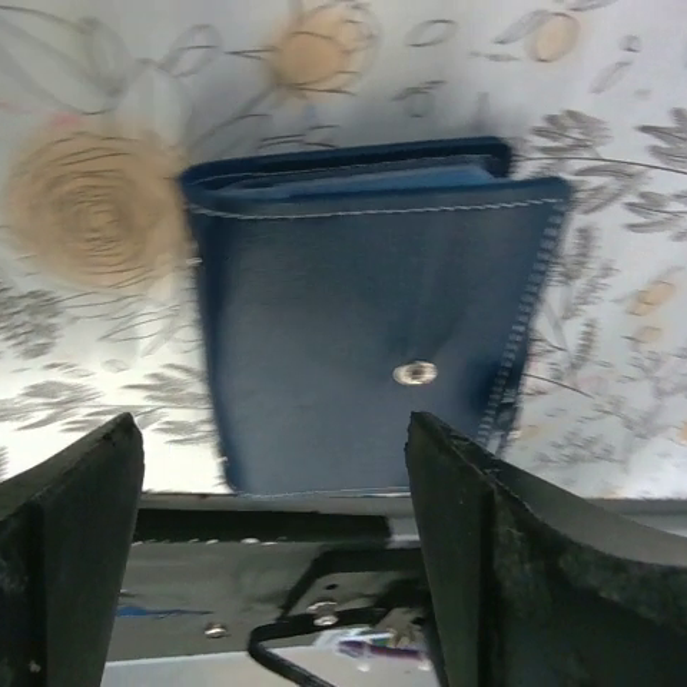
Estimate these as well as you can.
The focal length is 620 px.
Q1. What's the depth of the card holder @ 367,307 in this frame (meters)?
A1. 0.138

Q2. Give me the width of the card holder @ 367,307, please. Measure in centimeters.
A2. 7.7

